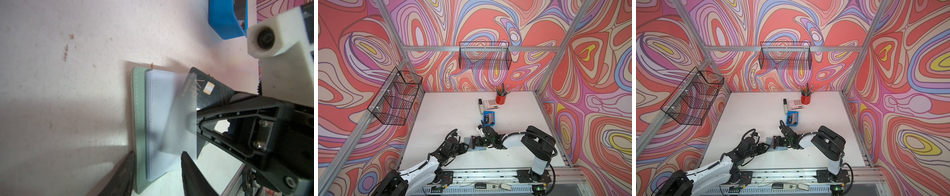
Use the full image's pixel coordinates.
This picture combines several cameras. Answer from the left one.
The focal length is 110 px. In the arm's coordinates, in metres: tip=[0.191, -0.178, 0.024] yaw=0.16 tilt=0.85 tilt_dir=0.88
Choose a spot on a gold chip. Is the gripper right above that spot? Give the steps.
Gold chip: pixel (209, 88)
Spot straight below the gripper: (151, 156)
Offset right in the picture ≈ 0.051 m
Offset up in the picture ≈ 0.060 m
Picture right, in the arm's axes = (cos(yaw), sin(yaw)) = (cos(0.16), sin(0.16)) = (0.987, 0.159)
Picture up, in the arm's axes = (-sin(yaw), cos(yaw)) = (-0.159, 0.987)
Move = offset right × picture right + offset up × picture up = 0.051 × (0.987, 0.159) + 0.060 × (-0.159, 0.987) = (0.041, 0.067) m
New position = tip + move = (0.191, -0.178) + (0.041, 0.067) = (0.232, -0.111) m
Distance to move = √(0.041² + 0.067²) = 0.079 m
Lined up (within 0.02 m)? 0.079 ≥ 0.02, so no
